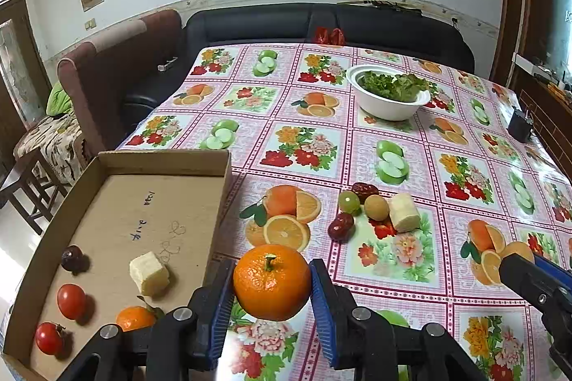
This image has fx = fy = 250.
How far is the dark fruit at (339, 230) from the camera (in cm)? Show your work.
Real span ≈ 2.9 cm
Edge pixels: (336, 241), (345, 213)
Span in pixels = sqrt((345 - 336)^2 + (241 - 213)^2) = 29 px
Depth = focal length * real span / span in pixels = 250 * 2.9 / 29 = 25.0 cm
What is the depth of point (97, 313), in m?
0.182
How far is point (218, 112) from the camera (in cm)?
41.0
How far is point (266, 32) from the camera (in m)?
1.253
